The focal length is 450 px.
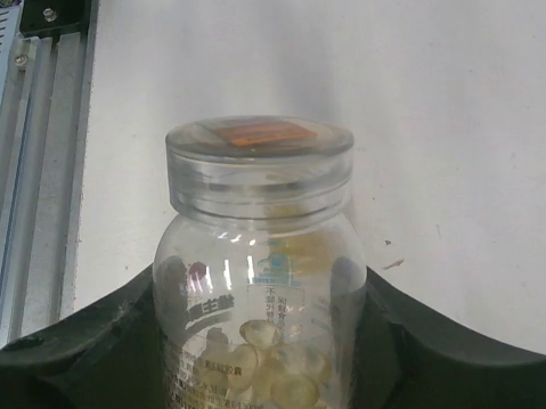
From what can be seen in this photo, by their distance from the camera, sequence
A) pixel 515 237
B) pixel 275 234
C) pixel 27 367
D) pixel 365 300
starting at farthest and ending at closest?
pixel 515 237
pixel 365 300
pixel 275 234
pixel 27 367

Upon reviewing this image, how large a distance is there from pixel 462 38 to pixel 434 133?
0.333ft

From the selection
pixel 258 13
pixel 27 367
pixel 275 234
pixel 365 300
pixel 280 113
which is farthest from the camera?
pixel 258 13

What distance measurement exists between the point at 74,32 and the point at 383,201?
34.7 centimetres

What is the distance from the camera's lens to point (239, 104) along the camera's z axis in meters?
0.378

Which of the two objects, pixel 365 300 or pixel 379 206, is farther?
pixel 379 206

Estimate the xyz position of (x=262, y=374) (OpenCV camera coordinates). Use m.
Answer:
(-0.002, 0.034, 0.088)

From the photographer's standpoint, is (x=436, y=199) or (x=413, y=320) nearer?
(x=413, y=320)

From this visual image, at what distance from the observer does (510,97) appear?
353mm

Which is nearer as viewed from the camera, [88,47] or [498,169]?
[498,169]

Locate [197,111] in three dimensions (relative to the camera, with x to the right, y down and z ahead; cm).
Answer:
(-6.5, -8.0, 38.0)

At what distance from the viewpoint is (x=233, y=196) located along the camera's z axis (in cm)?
8.0

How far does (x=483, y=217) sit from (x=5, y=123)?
41.4 cm

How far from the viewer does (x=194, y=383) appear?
0.092 meters

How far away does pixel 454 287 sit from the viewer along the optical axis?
0.972 feet

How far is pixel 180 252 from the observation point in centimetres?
8.9

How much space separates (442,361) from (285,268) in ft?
0.106

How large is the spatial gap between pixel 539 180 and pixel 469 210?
0.186 feet

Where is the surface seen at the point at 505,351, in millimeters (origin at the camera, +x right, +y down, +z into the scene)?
(38, 24, 71)

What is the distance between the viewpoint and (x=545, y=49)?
1.208ft

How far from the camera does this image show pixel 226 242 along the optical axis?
0.273ft

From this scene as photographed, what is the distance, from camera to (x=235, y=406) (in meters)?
0.090

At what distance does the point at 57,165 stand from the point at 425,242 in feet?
1.002
